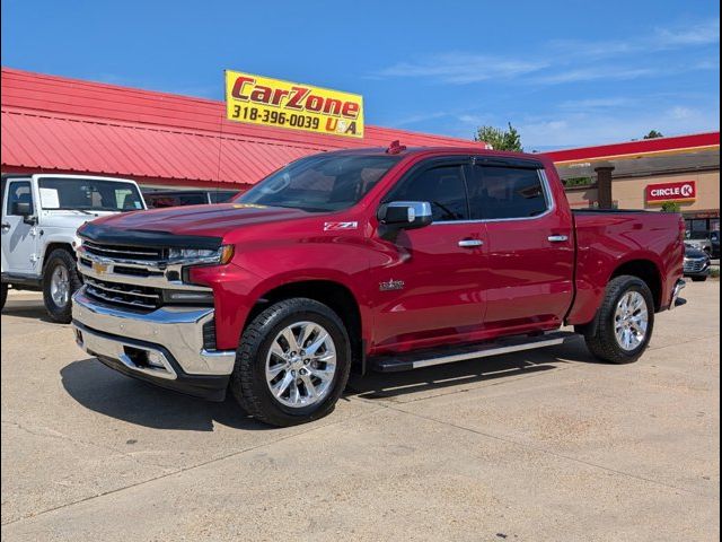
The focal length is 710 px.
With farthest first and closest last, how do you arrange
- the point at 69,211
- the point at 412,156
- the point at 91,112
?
the point at 91,112, the point at 69,211, the point at 412,156

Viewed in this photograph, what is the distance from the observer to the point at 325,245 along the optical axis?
4672 mm

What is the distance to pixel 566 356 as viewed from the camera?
7.36 m

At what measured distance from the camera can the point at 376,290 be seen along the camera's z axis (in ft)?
16.2

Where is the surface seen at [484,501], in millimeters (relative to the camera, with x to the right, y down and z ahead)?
(620, 1158, 3549)

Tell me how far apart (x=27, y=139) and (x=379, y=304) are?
13803 millimetres

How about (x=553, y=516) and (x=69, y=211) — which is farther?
(x=69, y=211)

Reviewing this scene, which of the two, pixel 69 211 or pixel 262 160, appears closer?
pixel 69 211

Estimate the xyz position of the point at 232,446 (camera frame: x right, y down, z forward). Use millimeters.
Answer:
(-777, 1065, 4289)

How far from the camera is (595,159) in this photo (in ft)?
135

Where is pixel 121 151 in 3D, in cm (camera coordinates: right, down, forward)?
(-597, -296, 1759)

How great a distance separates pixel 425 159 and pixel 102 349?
2.74 meters

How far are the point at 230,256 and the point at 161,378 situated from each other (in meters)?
0.86

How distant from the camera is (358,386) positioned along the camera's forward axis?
5789 mm

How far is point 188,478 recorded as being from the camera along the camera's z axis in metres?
3.79

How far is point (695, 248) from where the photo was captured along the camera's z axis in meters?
18.8

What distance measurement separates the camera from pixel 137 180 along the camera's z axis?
1741cm

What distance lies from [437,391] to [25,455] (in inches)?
118

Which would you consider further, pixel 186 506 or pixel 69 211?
pixel 69 211

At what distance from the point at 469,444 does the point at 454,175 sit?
7.38 feet

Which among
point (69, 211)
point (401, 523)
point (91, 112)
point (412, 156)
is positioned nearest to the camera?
point (401, 523)

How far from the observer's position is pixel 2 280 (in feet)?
30.9

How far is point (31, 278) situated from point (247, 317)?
18.7ft
